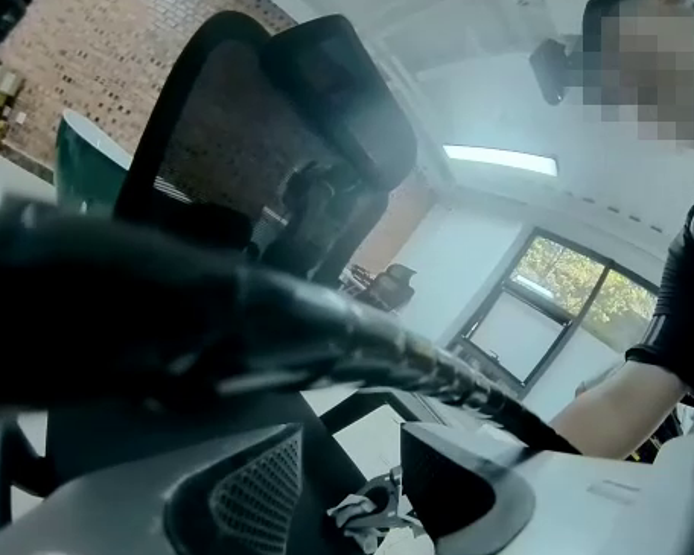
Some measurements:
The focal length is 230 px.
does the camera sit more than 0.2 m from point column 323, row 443 yes
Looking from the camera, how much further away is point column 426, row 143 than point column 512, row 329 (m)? 0.57
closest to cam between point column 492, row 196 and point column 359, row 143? point column 359, row 143
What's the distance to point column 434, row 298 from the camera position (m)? 2.72
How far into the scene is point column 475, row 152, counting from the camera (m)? 2.04
